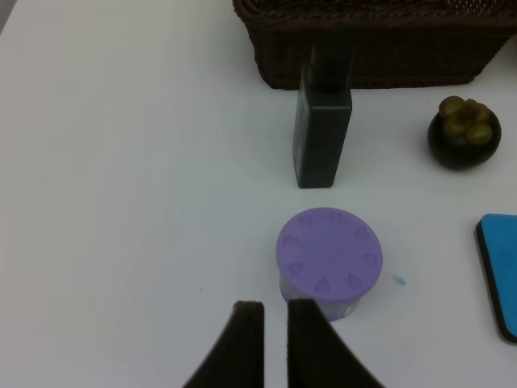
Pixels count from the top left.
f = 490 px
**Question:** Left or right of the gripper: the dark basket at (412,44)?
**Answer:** right

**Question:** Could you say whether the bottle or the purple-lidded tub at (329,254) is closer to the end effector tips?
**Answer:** purple-lidded tub

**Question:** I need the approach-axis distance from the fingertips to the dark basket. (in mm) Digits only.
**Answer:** 382

